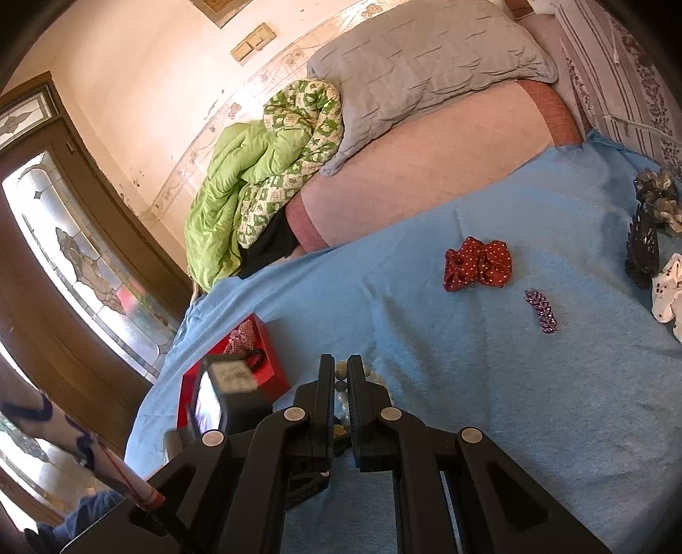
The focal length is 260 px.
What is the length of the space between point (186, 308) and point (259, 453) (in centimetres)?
142.0

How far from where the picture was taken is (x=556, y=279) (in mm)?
209

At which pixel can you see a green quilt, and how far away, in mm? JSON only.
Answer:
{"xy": [239, 187], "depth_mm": 774}

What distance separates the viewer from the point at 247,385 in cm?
15.5

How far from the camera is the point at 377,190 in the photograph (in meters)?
0.556

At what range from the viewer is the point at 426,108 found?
0.446 meters

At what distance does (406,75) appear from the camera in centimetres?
40.5

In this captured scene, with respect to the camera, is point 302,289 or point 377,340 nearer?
point 377,340

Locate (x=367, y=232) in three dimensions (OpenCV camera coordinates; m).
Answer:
(0.074, -0.147, 0.618)

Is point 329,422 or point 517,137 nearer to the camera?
point 329,422

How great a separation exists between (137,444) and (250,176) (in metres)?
0.827

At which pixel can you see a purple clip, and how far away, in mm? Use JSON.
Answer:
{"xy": [542, 316], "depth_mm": 193}

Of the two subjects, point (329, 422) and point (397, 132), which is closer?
point (329, 422)

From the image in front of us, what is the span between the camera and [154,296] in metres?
1.098

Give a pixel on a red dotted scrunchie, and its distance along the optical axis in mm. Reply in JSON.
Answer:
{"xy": [477, 264], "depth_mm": 268}

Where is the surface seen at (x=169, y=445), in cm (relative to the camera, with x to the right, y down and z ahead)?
(-14.4, 13.0, 16.3)

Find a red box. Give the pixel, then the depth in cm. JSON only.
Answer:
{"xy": [275, 362], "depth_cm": 38.4}

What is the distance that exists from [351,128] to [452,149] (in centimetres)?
22.4

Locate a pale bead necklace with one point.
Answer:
[341, 385]

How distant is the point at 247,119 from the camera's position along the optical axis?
2.453 feet

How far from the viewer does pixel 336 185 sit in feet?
1.939

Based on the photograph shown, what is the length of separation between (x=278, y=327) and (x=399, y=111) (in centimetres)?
52.2
